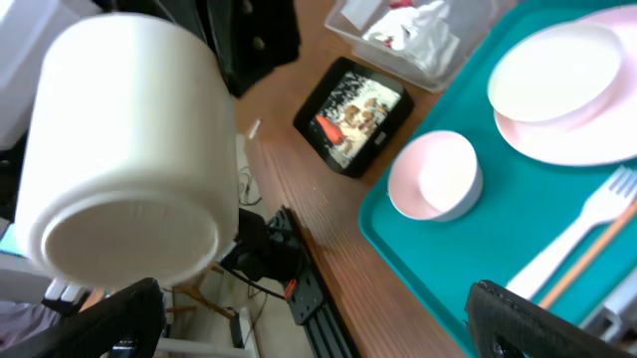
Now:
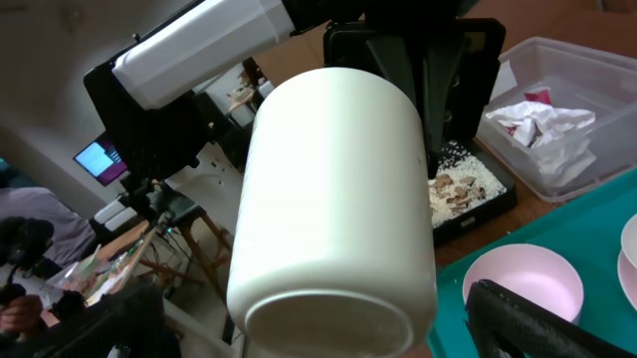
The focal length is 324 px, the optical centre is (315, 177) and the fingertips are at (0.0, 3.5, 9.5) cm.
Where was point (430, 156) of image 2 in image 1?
[226, 77]
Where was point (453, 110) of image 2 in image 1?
[262, 36]
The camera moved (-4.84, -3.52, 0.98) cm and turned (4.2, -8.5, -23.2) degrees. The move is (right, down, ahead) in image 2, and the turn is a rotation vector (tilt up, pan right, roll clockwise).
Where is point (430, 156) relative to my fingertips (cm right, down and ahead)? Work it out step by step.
Same point in image 1: (226, 77)
Lens distortion: small
Without the rotation = (226, 77) rotated by (-4.2, 8.5, 23.2) degrees = (316, 87)
Parallax in x = 316 − 430 = -114 px
Pixels from centre = 316 − 315 = 1 px
Depth = (focal length × move right − pixels from centre × move ahead) / parallax = (324 × (-4.84) − 1 × 0.98) / (-114) = (-1568.16 − 0.98) / (-114) = -1569.14 / (-114) = 13.8 cm
Right of the camera = (x − centre x) × depth / focal length = (430 − 315) × 13.8 / 324 = 4.9 cm
Down from the camera = (y − centre y) × depth / focal length = (156 − 177) × 13.8 / 324 = -0.9 cm
Offset = (right, down, depth) − fingertips = (4.9, -0.9, 13.8) − (0.0, 3.5, 9.5) = (4.9, -4.4, 4.3) cm
Is that point where the fingertips would close? no
